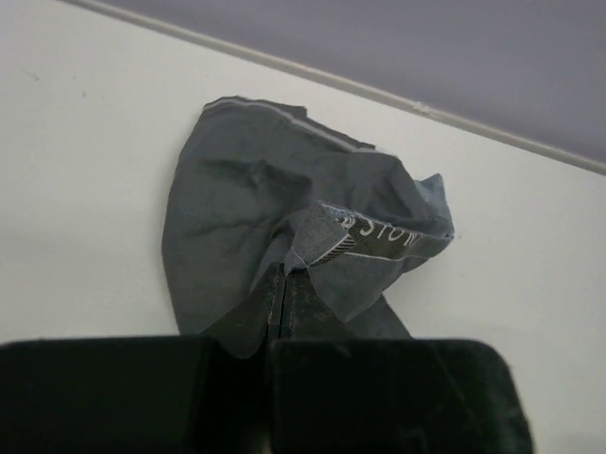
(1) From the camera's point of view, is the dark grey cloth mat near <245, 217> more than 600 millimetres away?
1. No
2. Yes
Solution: 1. No
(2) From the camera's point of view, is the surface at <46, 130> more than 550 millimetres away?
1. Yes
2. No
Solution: 2. No
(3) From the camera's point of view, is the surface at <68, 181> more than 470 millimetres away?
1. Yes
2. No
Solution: 2. No
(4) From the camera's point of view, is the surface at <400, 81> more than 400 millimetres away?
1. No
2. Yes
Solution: 2. Yes
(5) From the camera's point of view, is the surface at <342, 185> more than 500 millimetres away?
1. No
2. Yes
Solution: 1. No
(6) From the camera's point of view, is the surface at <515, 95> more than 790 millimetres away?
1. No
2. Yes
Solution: 1. No
